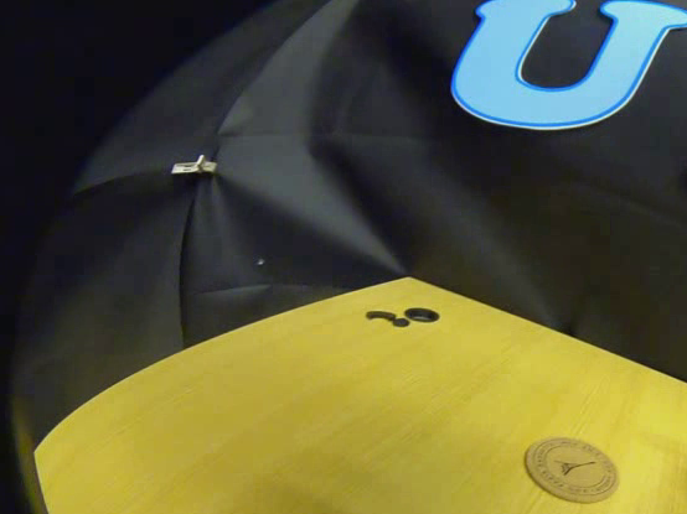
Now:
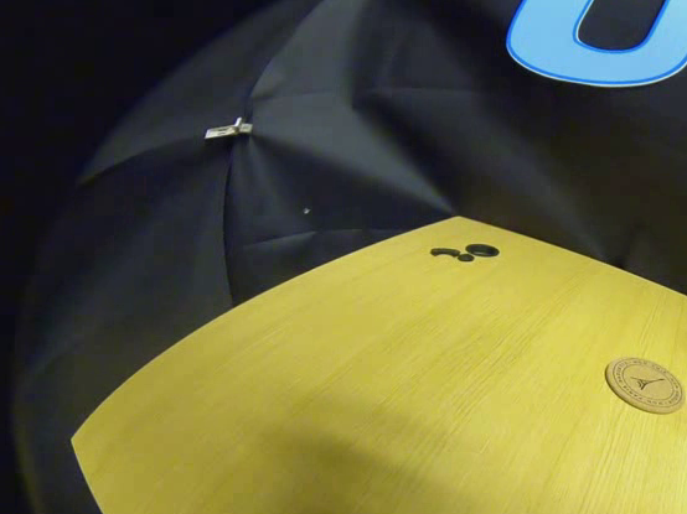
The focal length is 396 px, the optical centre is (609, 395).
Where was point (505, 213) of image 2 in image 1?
[453, 274]
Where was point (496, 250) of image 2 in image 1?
[436, 315]
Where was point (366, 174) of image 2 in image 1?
[319, 228]
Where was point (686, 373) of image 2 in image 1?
[625, 453]
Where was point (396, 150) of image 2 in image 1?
[348, 205]
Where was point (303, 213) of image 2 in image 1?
[256, 264]
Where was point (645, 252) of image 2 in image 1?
[595, 315]
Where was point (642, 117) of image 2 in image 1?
[587, 165]
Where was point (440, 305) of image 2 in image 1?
[359, 373]
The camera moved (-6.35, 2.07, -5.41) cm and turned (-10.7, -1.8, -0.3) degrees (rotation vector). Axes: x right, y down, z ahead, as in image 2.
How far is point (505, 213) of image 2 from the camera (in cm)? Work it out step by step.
In image 1: (453, 274)
Lens distortion: too large to triangulate
Depth by eye ≈ 62.5 cm
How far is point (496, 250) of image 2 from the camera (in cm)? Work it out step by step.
In image 1: (436, 315)
Lens distortion: too large to triangulate
Depth by eye ≈ 57.6 cm
